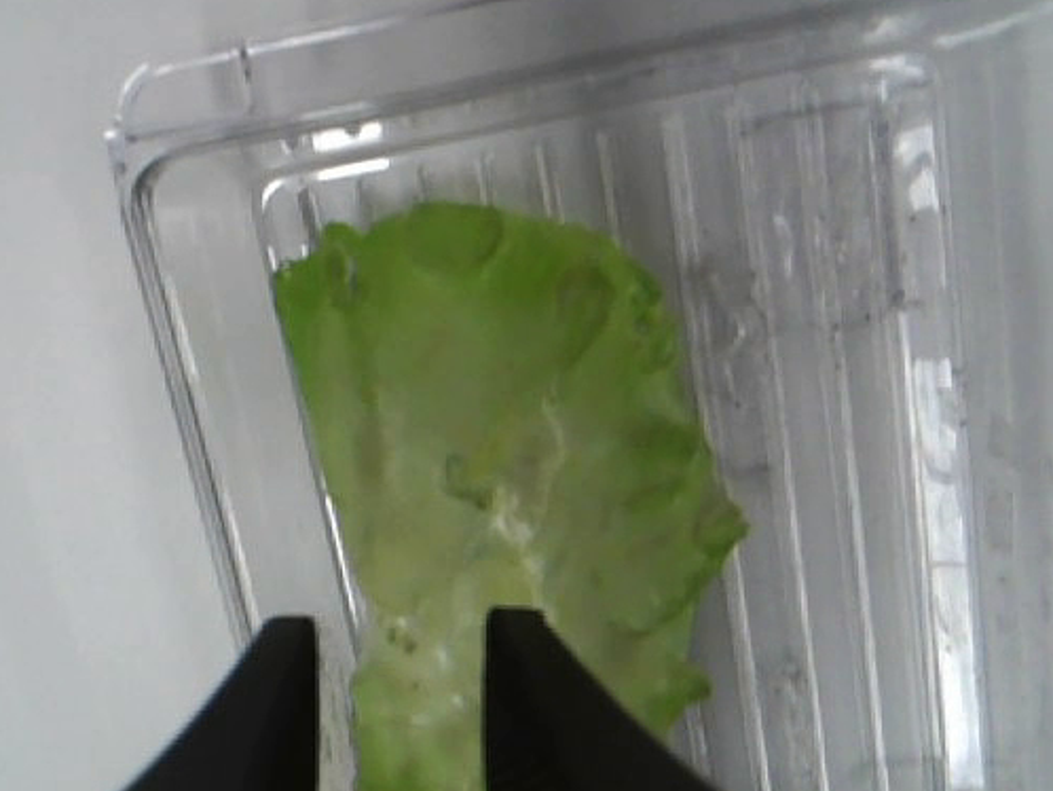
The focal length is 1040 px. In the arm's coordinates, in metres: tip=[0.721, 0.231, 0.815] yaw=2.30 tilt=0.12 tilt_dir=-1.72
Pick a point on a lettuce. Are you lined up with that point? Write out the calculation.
Lettuce: pixel (506, 432)
Spot straight below the gripper: (408, 542)
Gap right in the picture ~ 0.015 m
Gap up in the picture ~ 0.018 m
Picture right, in the arm's axes = (cos(yaw), sin(yaw)) = (cos(2.30), sin(2.30)) = (-0.666, 0.746)
Picture up, in the arm's axes = (-sin(yaw), cos(yaw)) = (-0.746, -0.666)
Move = gap right * picture right + gap up * picture up = 0.015 * (-0.666, 0.746) + 0.018 * (-0.746, -0.666) = (-0.023, -0.001) m
Goal = tip + move = (0.721, 0.231) + (-0.023, -0.001) = (0.698, 0.230) m
Distance to move = sqrt((-0.023)**2 + (-0.001)**2) = 0.023 m
Lined up (within 0.02 m)? 0.023 >= 0.02, so no
